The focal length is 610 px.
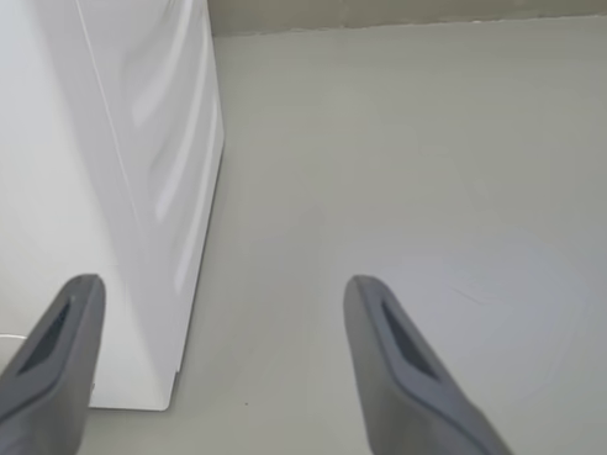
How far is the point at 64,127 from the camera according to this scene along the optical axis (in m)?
0.300

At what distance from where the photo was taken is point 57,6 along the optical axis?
0.280 metres

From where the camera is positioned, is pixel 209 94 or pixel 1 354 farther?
pixel 209 94

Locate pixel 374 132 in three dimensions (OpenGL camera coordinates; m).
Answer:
(0.089, 0.121, -0.797)

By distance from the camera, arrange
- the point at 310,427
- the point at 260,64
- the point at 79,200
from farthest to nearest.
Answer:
the point at 260,64, the point at 310,427, the point at 79,200

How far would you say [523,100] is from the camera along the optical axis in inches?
32.86

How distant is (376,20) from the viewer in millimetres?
990

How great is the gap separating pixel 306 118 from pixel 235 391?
42.5 centimetres

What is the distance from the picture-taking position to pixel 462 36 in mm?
980

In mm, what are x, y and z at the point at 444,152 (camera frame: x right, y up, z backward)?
(166, 90, -762)

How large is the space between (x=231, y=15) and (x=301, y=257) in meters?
0.522

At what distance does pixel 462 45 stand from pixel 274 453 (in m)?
0.701

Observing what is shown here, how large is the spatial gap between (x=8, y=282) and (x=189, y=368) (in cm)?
20.5

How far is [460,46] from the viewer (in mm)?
956

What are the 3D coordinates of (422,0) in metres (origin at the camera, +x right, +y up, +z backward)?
(0.184, 0.354, -0.973)

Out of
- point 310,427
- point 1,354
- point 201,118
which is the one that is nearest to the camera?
point 1,354

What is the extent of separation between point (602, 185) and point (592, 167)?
0.105 ft

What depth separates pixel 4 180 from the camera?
322mm

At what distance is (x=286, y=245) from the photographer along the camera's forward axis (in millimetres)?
655

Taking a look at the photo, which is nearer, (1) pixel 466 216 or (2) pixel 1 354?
(2) pixel 1 354

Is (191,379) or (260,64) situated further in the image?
(260,64)

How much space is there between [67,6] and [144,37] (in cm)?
13.4

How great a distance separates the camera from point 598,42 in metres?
0.935
